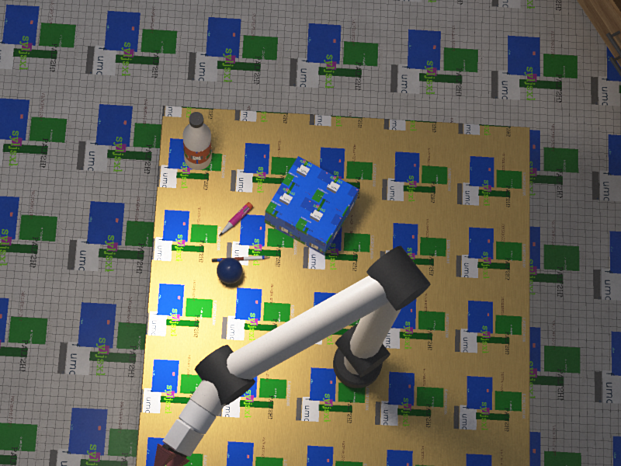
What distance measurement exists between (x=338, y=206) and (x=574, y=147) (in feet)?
3.671

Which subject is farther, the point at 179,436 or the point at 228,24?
the point at 228,24

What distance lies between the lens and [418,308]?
3.444 metres

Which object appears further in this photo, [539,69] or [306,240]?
[539,69]

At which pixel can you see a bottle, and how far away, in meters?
(197, 143), 3.370 meters

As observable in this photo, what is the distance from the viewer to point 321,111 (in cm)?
430.1

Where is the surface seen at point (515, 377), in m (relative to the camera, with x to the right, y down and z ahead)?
(0.439, 0.308, 3.410)

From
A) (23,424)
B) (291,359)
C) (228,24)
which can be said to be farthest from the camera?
(228,24)

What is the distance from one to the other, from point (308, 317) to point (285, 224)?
0.572 meters

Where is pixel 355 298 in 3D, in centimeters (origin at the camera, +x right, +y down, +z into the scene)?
(7.9, 11.7, 283.4)

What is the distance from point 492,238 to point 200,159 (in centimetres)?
66.2

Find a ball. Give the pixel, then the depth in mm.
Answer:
[229, 270], 3390 mm

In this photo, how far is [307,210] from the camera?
11.185ft

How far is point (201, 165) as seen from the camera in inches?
137.26

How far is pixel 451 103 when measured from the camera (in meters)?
4.328

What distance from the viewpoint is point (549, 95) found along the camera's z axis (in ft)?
14.275

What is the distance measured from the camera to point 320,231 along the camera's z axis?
3.396 m

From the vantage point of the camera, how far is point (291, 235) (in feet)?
11.369

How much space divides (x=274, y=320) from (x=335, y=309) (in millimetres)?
586
